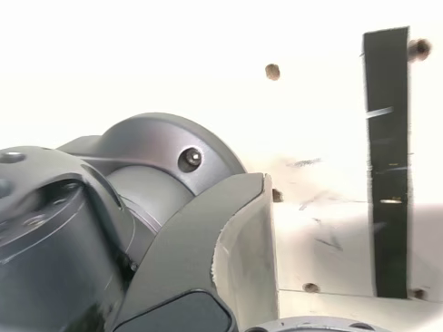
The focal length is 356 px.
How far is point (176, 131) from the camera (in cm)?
19.1
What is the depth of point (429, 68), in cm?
15.1
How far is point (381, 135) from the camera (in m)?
0.172
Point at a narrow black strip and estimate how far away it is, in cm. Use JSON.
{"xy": [387, 164], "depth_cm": 17.9}
